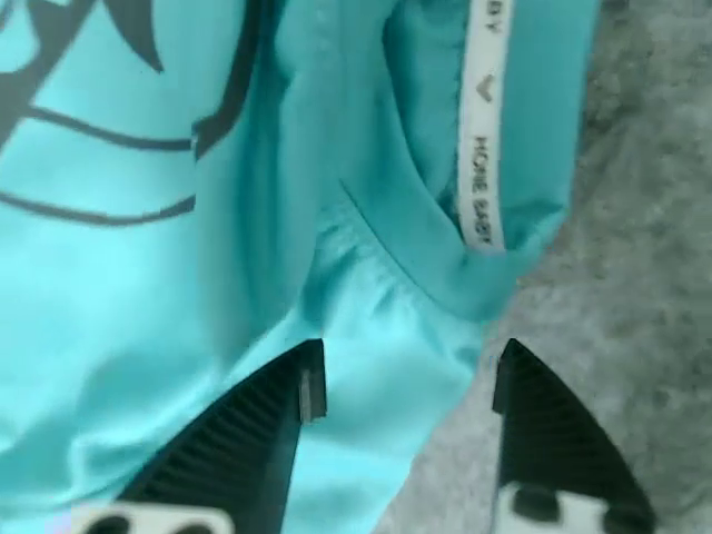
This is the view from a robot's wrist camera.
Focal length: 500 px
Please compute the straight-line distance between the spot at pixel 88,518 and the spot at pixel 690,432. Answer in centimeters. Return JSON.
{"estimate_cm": 17.5}
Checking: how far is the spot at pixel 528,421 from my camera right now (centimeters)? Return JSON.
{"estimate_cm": 9.5}
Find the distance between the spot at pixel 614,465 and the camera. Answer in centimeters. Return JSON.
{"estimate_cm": 8.3}
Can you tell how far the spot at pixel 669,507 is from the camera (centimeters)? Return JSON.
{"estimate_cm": 17.7}
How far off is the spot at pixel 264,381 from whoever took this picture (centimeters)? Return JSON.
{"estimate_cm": 10.9}
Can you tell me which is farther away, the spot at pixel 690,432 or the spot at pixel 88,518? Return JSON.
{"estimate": "spot at pixel 690,432"}
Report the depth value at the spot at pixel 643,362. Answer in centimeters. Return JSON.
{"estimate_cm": 14.7}
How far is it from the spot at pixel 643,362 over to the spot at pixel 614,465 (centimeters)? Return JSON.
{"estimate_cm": 7.7}
